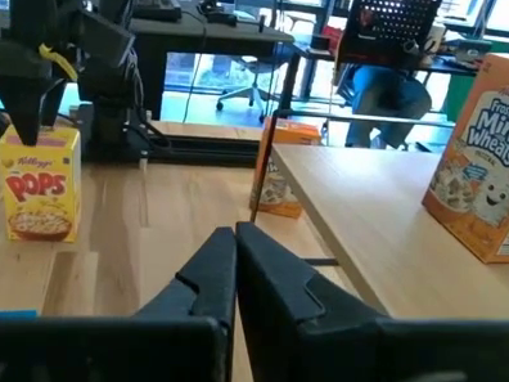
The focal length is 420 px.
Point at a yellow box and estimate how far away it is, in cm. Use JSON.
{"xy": [40, 167], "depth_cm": 41.9}
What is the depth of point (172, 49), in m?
1.003
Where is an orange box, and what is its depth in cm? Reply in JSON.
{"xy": [280, 203], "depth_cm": 56.6}
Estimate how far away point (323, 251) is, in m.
0.510
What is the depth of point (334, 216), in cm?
30.0
